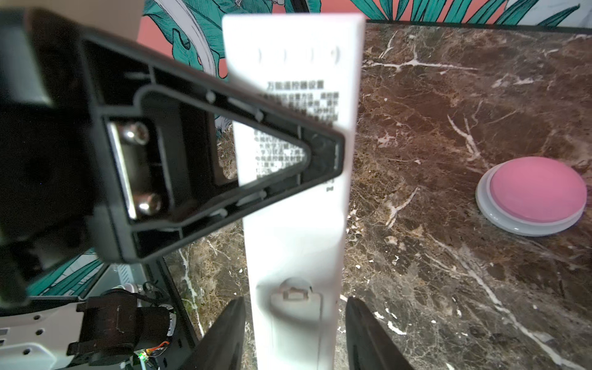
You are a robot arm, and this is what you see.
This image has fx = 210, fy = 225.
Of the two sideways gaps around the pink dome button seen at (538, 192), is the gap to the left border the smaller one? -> No
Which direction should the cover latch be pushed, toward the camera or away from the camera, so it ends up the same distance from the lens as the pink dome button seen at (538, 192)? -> Away from the camera
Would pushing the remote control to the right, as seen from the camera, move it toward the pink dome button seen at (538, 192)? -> Yes
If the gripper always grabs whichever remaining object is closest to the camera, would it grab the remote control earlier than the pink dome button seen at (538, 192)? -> Yes
